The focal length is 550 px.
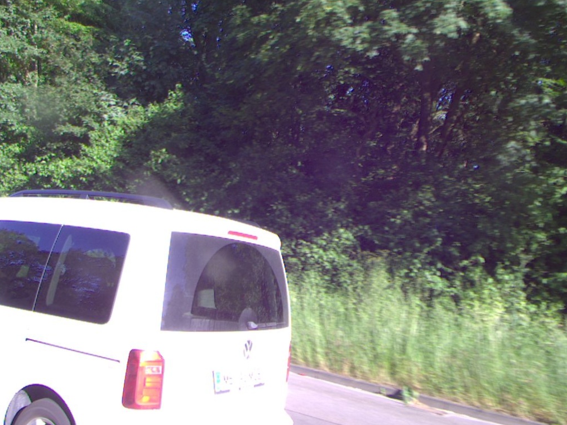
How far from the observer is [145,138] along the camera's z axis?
16.0 metres

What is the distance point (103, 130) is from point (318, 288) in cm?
1596

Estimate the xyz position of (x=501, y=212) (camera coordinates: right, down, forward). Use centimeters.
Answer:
(437, 2, 1111)

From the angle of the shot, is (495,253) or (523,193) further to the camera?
(495,253)

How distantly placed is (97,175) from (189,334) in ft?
50.0

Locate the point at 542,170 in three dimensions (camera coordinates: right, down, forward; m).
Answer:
(5.17, -0.79, 11.16)

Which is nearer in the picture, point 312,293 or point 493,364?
point 312,293

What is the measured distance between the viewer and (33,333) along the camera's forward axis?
313cm

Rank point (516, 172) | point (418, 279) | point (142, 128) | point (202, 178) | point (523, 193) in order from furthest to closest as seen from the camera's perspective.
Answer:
point (142, 128) > point (202, 178) > point (516, 172) > point (418, 279) > point (523, 193)

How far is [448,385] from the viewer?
24.7ft

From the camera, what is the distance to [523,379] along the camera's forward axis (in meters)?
7.26

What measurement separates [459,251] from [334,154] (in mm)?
4734

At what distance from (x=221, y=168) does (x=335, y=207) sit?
11.6ft

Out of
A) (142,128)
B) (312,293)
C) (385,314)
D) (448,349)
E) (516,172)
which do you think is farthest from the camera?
(142,128)

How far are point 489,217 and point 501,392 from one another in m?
4.66

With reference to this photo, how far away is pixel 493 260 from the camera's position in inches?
513

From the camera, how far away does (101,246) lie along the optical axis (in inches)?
123

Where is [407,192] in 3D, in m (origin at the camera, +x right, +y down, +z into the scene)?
(2.84, -0.43, 12.78)

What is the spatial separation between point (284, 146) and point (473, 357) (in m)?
7.51

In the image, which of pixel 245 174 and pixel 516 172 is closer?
pixel 516 172

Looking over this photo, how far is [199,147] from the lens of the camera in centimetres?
1543

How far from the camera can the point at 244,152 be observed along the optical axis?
14.8 metres

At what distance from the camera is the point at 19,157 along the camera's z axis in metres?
20.5
